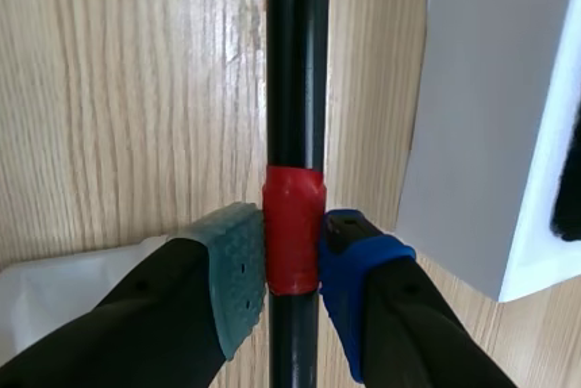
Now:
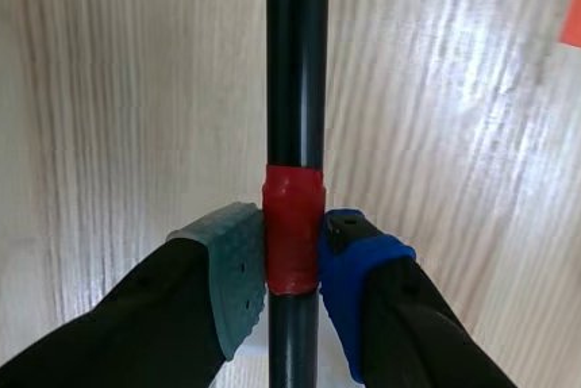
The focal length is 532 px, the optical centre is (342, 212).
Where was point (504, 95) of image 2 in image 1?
[231, 62]
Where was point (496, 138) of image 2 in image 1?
[237, 100]
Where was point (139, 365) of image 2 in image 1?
on the gripper
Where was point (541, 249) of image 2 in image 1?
hidden
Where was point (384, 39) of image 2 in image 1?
[109, 28]
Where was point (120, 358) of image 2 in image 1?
on the gripper
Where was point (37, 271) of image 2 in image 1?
out of view
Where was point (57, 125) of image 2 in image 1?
out of view
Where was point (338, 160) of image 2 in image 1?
[96, 146]
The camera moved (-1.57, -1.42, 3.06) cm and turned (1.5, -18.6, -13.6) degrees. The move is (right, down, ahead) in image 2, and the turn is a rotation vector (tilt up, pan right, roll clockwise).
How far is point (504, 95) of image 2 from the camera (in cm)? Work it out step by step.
In image 1: (231, 62)
Lens distortion: small
Without the rotation = (231, 62) rotated by (-1.5, 18.6, 13.6) degrees = (441, 76)
Parallax in x = 441 − 504 = -63 px
Pixels from centre = 441 − 342 = 99 px
Depth = (focal length × move right − pixels from centre × move ahead) / parallax = (532 × (-1.57) − 99 × 3.06) / (-63) = (-835.24 − 302.94) / (-63) = -1138.18 / (-63) = 18.1 cm
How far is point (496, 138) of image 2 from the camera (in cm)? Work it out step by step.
In image 1: (237, 100)
Lens distortion: small
Without the rotation = (237, 100) rotated by (-1.5, 18.6, 13.6) degrees = (437, 114)
Parallax in x = 437 − 496 = -59 px
Pixels from centre = 437 − 342 = 95 px
Depth = (focal length × move right − pixels from centre × move ahead) / parallax = (532 × (-1.57) − 95 × 3.06) / (-59) = (-835.24 − 290.7) / (-59) = -1125.94 / (-59) = 19.1 cm
